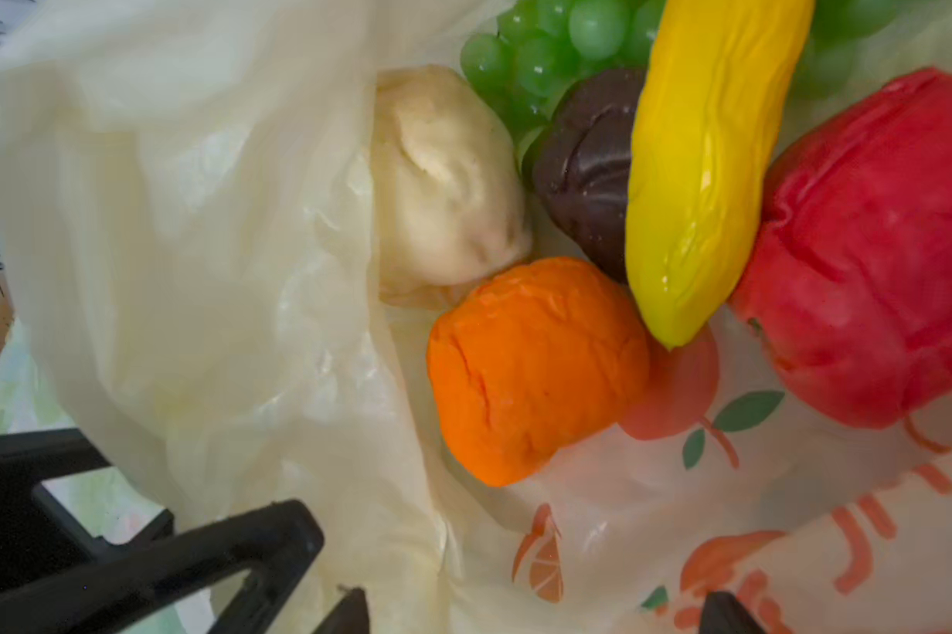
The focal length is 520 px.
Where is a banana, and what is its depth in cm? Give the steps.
Location: (731, 100)
Edge pixels: (651, 56), (787, 96)
Size in pixels = sqrt((787 - 651)**2 + (96 - 56)**2) = 142 px
Physical size ~ 2.9 cm
Depth = focal length * physical size / size in pixels = 520 * 2.9 / 142 = 10.6 cm
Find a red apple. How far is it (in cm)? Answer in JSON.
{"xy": [924, 244], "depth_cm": 9.7}
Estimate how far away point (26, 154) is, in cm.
10.5
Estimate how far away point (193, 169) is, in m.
0.12
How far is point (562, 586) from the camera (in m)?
0.17
